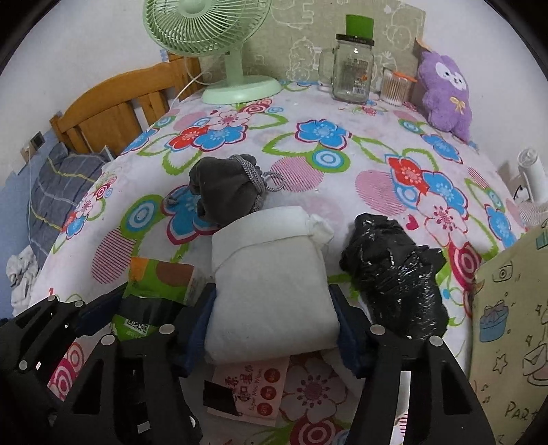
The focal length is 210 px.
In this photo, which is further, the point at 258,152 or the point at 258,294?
the point at 258,152

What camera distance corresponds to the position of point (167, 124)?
12.19 inches

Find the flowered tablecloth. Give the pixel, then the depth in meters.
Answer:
(343,113), 0.293 meters

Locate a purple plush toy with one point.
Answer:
(445, 92)

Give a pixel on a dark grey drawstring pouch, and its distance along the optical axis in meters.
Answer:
[226, 192], 0.144 meters

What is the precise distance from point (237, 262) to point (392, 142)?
267 millimetres

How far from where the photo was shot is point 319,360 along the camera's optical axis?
108 millimetres

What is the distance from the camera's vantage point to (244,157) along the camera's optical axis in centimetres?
15.4

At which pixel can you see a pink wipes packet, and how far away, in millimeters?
(247,390), 93 millimeters

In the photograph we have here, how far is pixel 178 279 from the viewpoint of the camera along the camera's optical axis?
0.381 feet

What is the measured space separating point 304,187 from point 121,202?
0.205m

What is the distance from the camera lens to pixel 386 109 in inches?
12.66

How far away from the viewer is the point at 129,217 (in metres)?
0.182

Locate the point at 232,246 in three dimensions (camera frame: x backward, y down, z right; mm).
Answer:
(-120, 7, -23)

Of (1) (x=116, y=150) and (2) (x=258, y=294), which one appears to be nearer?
(2) (x=258, y=294)

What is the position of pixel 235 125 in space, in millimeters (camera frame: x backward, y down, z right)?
(-274, -158, -54)

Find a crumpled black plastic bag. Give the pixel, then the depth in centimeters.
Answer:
[394,274], 10.3 centimeters

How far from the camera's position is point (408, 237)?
0.121m

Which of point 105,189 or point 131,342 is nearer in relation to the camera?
point 131,342

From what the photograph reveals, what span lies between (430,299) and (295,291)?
8.1 centimetres

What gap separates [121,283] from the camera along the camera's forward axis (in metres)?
0.141
